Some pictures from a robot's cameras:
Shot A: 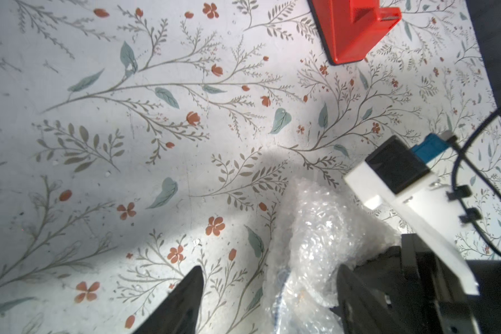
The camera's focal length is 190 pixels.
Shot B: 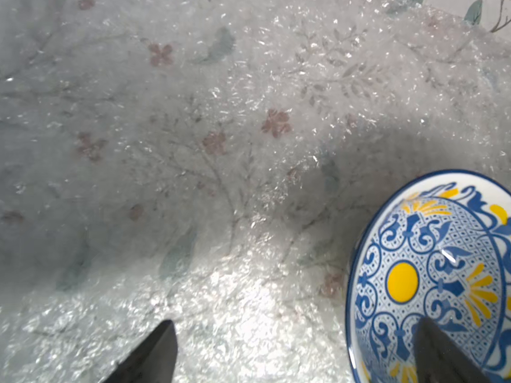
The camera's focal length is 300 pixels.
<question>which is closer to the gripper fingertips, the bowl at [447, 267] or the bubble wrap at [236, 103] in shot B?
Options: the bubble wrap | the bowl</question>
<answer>the bubble wrap</answer>
